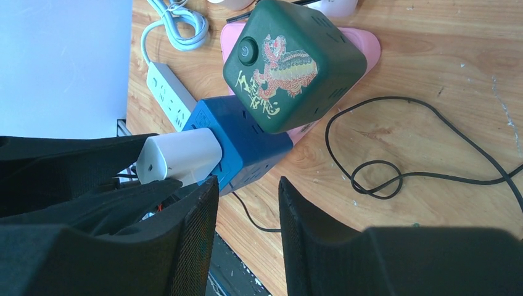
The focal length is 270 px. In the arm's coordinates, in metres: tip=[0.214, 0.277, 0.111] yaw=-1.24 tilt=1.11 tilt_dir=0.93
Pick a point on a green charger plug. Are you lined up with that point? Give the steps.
Green charger plug: pixel (295, 64)
Going straight down, the gripper lands at: (341, 168)
Offset right in the picture ≈ 0.030 m, ignoring height (the point only appears left of the landing spot because of the viewpoint)
Offset up in the picture ≈ 0.060 m
Picture right, in the arm's axes = (cos(yaw), sin(yaw)) = (cos(-1.24), sin(-1.24)) = (0.325, -0.946)
Picture up, in the arm's axes = (-sin(yaw), cos(yaw)) = (0.946, 0.325)
Move = offset right × picture right + offset up × picture up = 0.030 × (0.325, -0.946) + 0.060 × (0.946, 0.325) = (0.067, -0.009) m
Goal = tip + move = (0.214, 0.277) + (0.067, -0.009) = (0.281, 0.268) m
Length of the move = √(0.067² + (-0.009)²) = 0.068 m
Lined up (within 0.02 m)? 0.068 ≥ 0.02, so no
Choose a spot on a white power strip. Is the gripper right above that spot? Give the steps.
White power strip: pixel (177, 102)
Going straight down, the gripper lands at: (341, 168)
Offset right in the picture ≈ -0.239 m
Offset up in the picture ≈ 0.074 m
Picture right, in the arm's axes = (cos(yaw), sin(yaw)) = (cos(-1.24), sin(-1.24)) = (0.325, -0.946)
Picture up, in the arm's axes = (-sin(yaw), cos(yaw)) = (0.946, 0.325)
Move = offset right × picture right + offset up × picture up = -0.239 × (0.325, -0.946) + 0.074 × (0.946, 0.325) = (-0.008, 0.250) m
Goal = tip + move = (0.214, 0.277) + (-0.008, 0.250) = (0.206, 0.527) m
Length of the move = √((-0.008)² + 0.250²) = 0.250 m
Lined up (within 0.02 m)? 0.250 ≥ 0.02, so no
